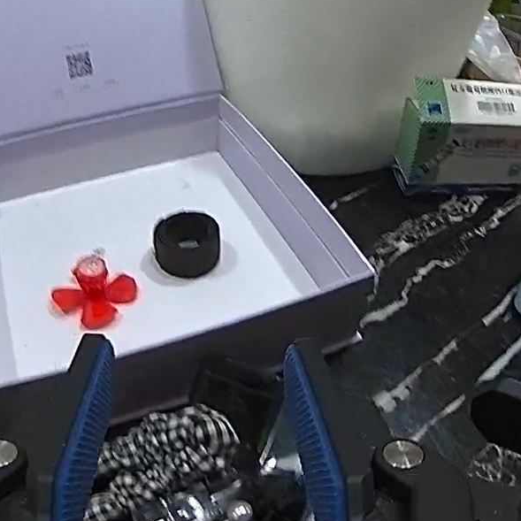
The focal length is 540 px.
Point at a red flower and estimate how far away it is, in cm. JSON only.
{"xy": [95, 292], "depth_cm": 33.2}
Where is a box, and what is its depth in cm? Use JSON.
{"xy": [469, 133], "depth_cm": 38.4}
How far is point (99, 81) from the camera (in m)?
0.413
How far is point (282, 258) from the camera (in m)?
0.369
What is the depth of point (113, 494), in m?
0.221
